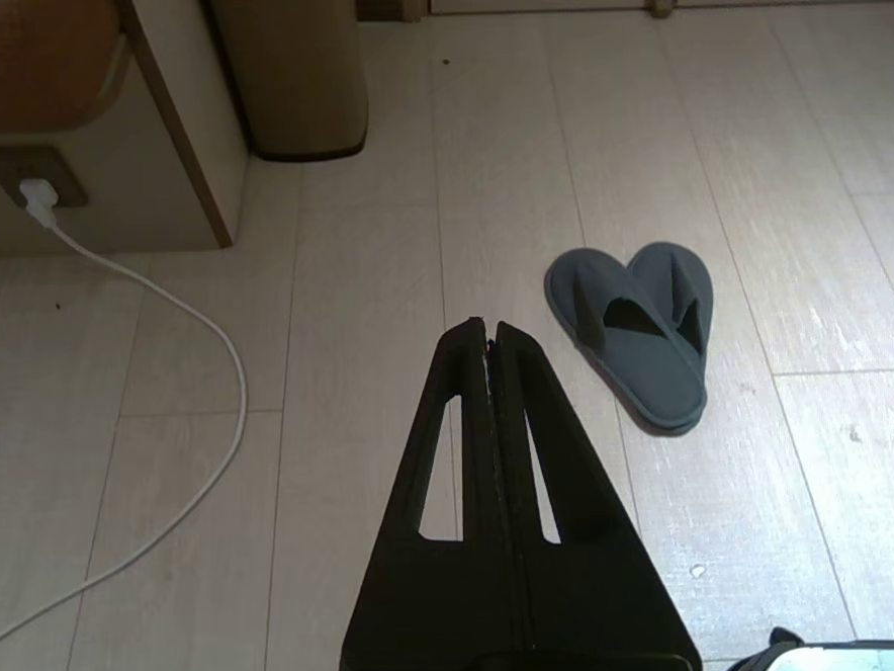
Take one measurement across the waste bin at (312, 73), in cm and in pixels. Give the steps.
True size ≈ 16.7 cm
Opposite edges: (236, 84), (363, 67)
Size in the image = √((363 - 236)² + (84 - 67)²) = 128 px
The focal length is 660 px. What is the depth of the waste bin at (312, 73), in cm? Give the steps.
Distance = focal length · true size / size in the image = 660 · 16.7 / 128 = 86.1 cm
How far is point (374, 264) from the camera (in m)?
0.880
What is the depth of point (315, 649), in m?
0.653
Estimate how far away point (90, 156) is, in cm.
74.0
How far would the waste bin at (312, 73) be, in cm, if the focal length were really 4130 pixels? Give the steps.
Distance = focal length · true size / size in the image = 4130 · 16.7 / 128 = 538.8 cm
